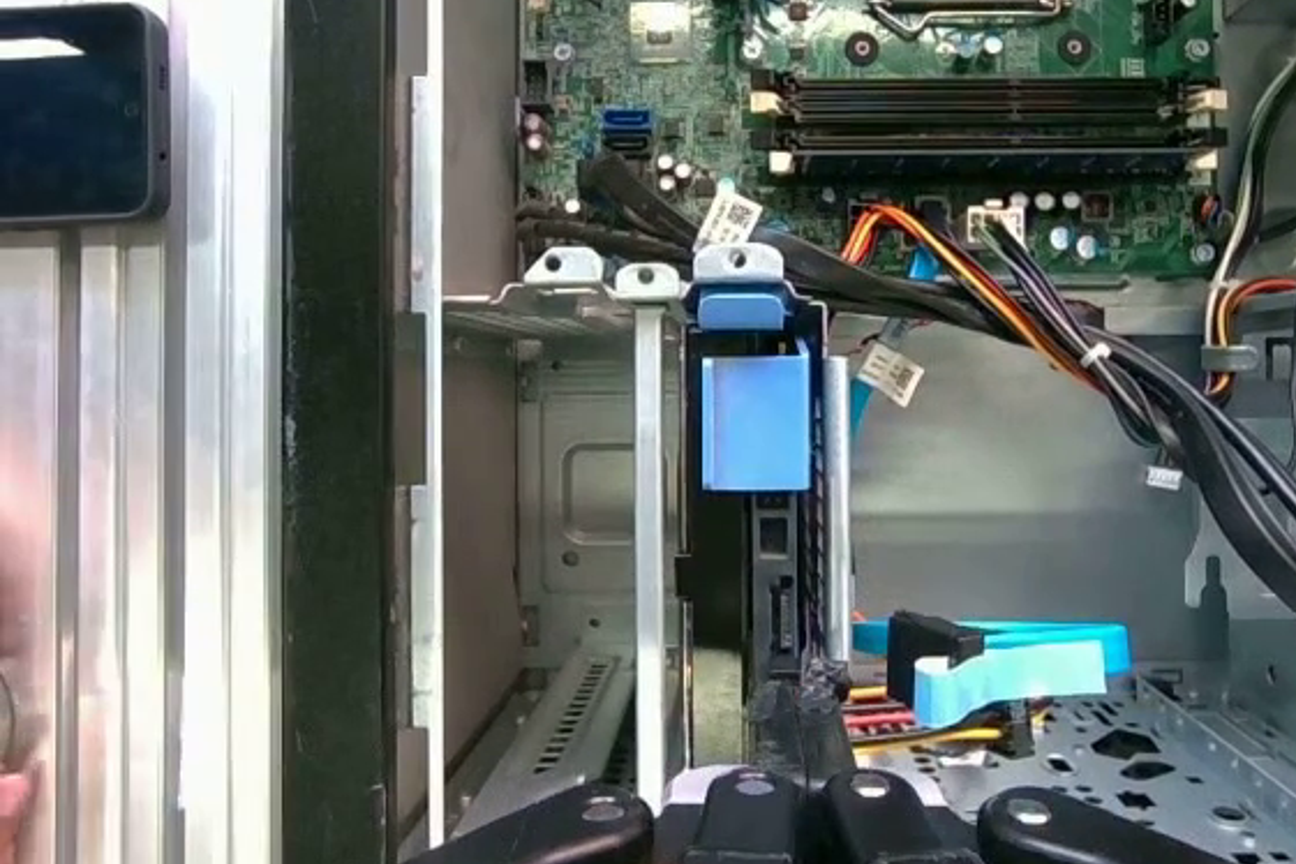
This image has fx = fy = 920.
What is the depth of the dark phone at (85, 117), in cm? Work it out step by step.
Real span ~ 7.8 cm
Opposite edges: (85, 5), (85, 222)
Span in the image = 222 - 5 = 217 px
Distance = focal length * real span / span in the image = 920 * 7.8 / 217 = 33.1 cm
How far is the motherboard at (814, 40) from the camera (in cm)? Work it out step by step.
Real span ~ 24.3 cm
Opposite edges: (523, 40), (1213, 40)
Span in the image = 1213 - 523 = 690 px
Distance = focal length * real span / span in the image = 920 * 24.3 / 690 = 32.4 cm
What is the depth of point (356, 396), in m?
0.161
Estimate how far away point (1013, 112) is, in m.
0.313
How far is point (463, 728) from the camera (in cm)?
23.6
